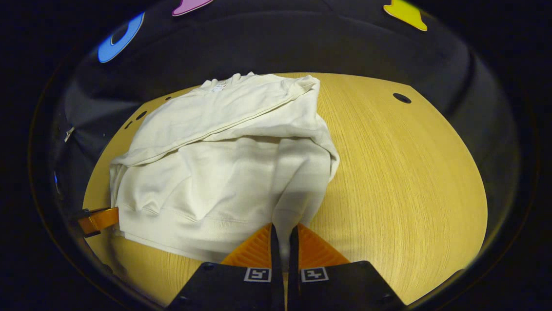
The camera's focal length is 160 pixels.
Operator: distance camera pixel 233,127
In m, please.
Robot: About 0.255m from the camera.
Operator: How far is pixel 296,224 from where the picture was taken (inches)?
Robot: Close to 5.3in.
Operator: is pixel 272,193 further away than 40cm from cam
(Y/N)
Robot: N
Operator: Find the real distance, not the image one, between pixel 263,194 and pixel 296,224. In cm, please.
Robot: Approximately 5.6cm.
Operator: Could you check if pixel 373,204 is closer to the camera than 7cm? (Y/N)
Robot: N
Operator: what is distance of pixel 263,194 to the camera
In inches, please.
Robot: Pixel 263,194 sits about 6.8in away.
